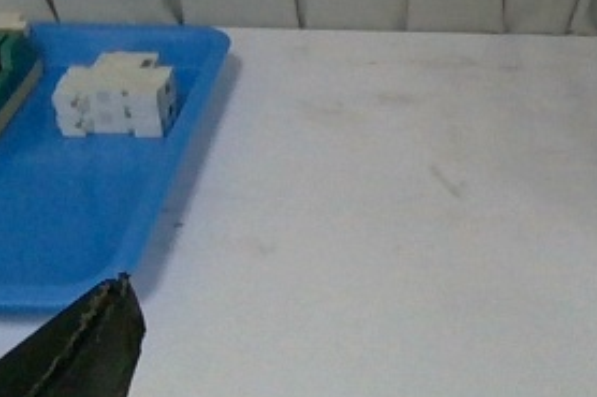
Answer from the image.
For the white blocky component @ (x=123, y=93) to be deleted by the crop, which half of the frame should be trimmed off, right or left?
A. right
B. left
B. left
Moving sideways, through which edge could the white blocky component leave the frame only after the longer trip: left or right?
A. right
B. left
A. right
